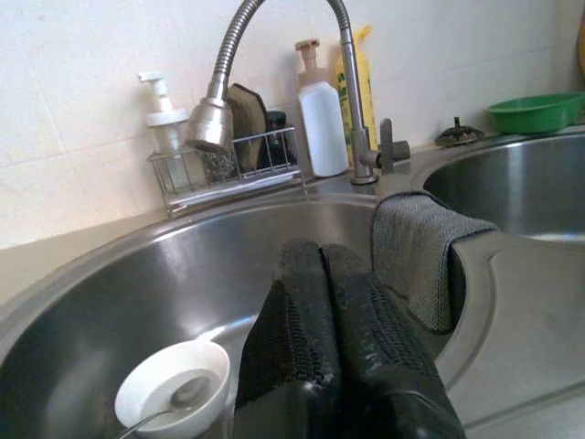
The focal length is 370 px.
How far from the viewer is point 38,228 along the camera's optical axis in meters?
0.51

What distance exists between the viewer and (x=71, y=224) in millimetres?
518

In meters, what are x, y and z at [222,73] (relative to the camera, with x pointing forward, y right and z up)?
(0.308, -0.061, 0.123)

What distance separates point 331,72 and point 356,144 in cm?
12.3

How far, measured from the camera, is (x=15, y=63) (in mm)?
451

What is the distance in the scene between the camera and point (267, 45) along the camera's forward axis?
1.689 ft

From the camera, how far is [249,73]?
0.52 m

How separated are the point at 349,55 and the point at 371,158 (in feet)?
0.41

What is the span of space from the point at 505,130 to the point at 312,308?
625 millimetres

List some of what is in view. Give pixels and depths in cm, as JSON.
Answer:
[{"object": "white bowl", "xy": [173, 386], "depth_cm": 39.2}]

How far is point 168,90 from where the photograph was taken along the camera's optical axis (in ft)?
1.64

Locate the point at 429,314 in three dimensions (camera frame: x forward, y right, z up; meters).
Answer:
(0.309, 0.113, -0.079)

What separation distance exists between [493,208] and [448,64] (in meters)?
0.24

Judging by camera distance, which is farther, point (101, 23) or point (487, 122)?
point (487, 122)

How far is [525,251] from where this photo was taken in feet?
0.84

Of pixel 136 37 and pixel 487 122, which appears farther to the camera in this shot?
pixel 487 122

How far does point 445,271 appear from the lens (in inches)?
11.33

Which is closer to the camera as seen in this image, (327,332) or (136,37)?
(327,332)
